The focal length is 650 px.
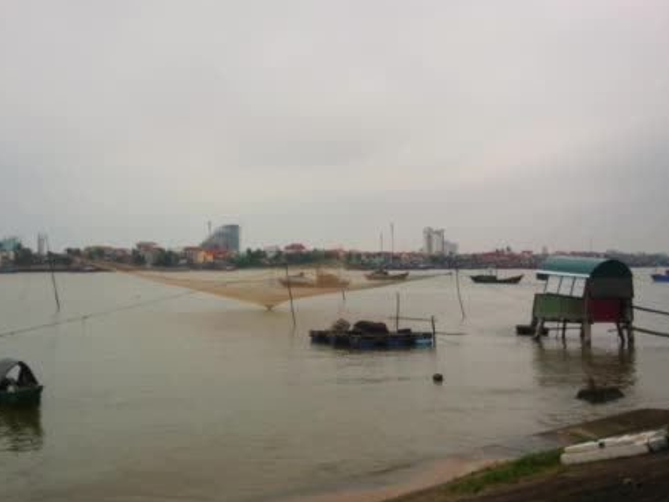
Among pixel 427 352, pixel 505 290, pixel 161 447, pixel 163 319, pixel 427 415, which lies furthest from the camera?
pixel 505 290

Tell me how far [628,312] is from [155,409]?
56.8ft

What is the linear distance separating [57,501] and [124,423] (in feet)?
13.9

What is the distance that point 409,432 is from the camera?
476 inches

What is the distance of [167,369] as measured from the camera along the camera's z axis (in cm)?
1980

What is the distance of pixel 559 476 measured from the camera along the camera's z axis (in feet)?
23.3

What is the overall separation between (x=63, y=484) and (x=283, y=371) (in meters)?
10.3

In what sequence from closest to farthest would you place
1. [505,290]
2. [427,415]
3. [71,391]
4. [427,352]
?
1. [427,415]
2. [71,391]
3. [427,352]
4. [505,290]

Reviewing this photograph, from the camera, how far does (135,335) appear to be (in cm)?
3000

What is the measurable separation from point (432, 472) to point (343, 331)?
14.3m

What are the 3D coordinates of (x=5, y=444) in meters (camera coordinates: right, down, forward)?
(-5.95, 3.51, 11.27)

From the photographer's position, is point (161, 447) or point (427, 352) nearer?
point (161, 447)

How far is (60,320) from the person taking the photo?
38.1 metres

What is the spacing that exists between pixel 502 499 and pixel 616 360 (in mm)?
16859

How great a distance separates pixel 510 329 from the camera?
3178 cm

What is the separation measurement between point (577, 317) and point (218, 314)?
25.4 meters

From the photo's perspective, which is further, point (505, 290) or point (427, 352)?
point (505, 290)

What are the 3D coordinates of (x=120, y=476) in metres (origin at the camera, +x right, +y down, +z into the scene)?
(-3.26, 3.44, 9.59)

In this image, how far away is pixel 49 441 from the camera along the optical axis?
1146 centimetres

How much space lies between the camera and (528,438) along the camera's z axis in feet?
36.6

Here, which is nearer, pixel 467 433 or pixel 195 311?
pixel 467 433

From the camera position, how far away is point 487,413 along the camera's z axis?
44.6 feet

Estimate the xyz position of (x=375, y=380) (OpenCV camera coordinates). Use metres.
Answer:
(1.10, 3.50, 17.52)
